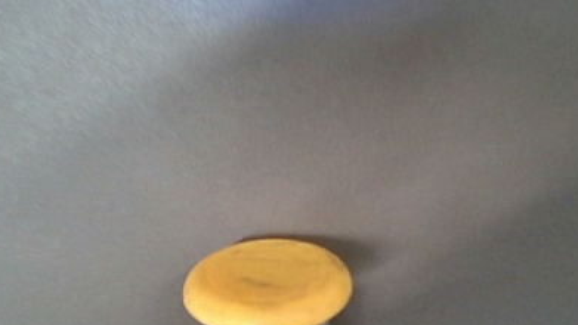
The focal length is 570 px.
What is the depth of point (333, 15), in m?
0.127
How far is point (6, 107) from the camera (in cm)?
14.0
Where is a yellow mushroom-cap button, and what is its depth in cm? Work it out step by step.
Position in the image: (265, 291)
Endpoints: (184, 292), (351, 292)
Span in the image = 351 - 184 = 167 px
Actual span: about 3.8 cm
Depth = focal length * actual span / span in the image = 570 * 3.8 / 167 = 13.0 cm
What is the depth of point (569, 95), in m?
0.130
